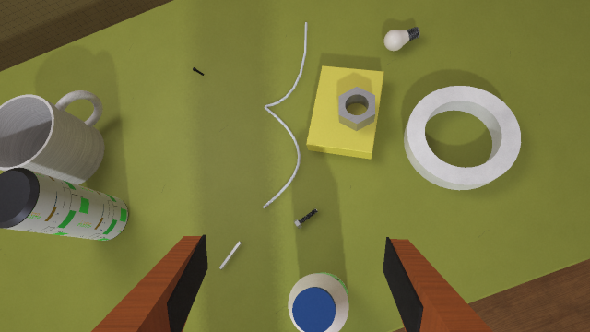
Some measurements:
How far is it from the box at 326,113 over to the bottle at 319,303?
22.0 centimeters
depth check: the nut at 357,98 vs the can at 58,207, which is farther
the nut
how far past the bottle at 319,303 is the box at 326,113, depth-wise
15.3 centimeters
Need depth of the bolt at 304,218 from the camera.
37.4 centimeters
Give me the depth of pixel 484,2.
42.7 centimeters
